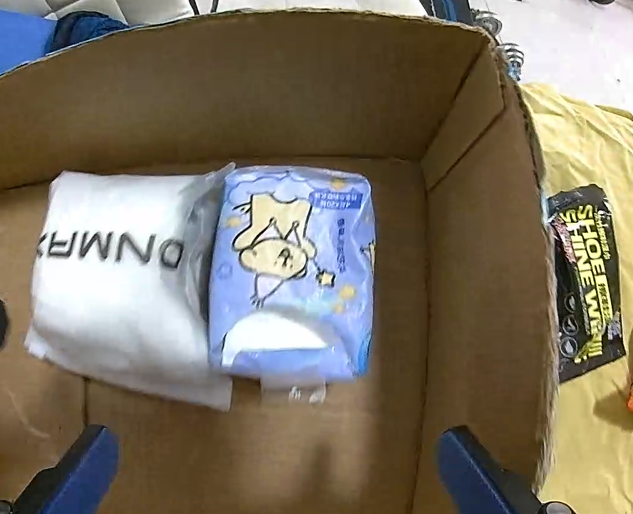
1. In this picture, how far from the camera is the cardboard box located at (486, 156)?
Roughly 0.138 metres.
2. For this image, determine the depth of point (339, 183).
Looks like 0.175 metres.
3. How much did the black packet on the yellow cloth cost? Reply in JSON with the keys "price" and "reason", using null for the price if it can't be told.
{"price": null, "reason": "The photo doesn't show what the packet cost, so I can't tell."}
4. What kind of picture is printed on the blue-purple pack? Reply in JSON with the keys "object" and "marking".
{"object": "blue-purple pack", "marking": "cartoon character with stars"}
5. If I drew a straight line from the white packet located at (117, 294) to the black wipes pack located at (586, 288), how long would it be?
Best guess: 0.260 metres.
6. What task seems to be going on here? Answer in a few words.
Packing items into a box
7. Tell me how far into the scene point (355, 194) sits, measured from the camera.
Its depth is about 0.174 metres.
